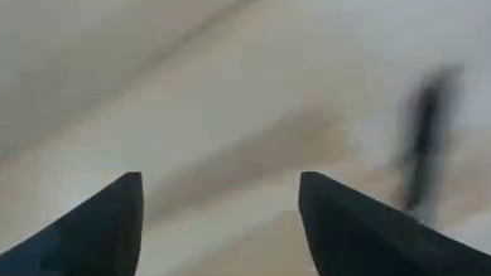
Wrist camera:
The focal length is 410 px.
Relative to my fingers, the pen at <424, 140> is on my right.
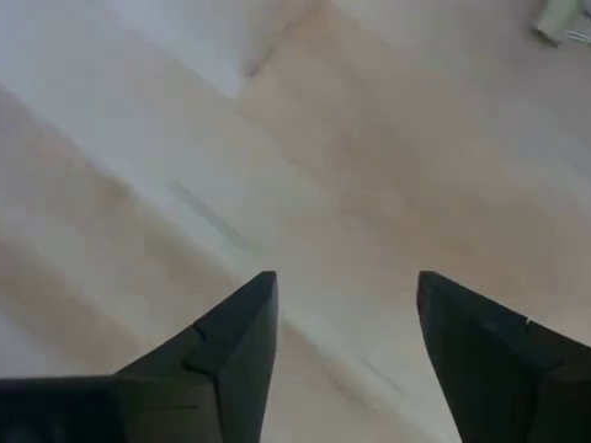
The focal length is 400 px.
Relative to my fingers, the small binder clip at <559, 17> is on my right.
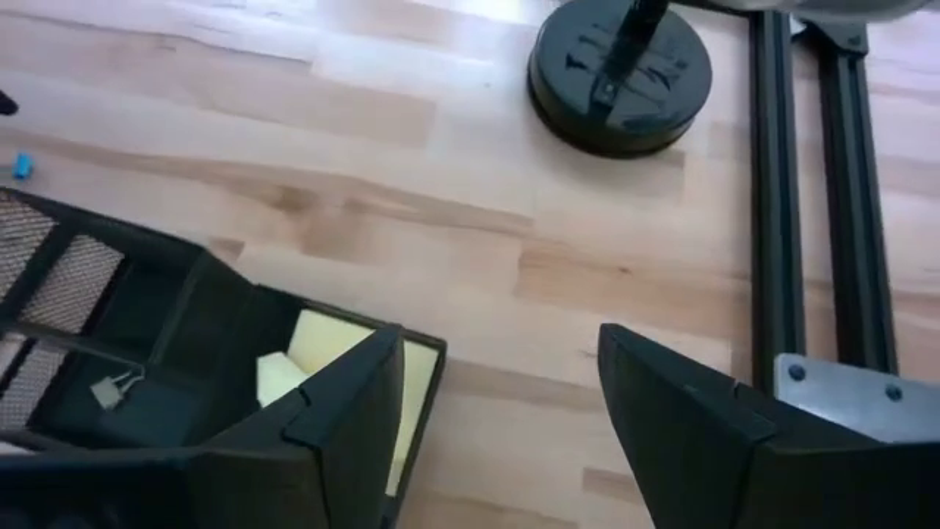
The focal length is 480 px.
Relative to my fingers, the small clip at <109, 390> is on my left.
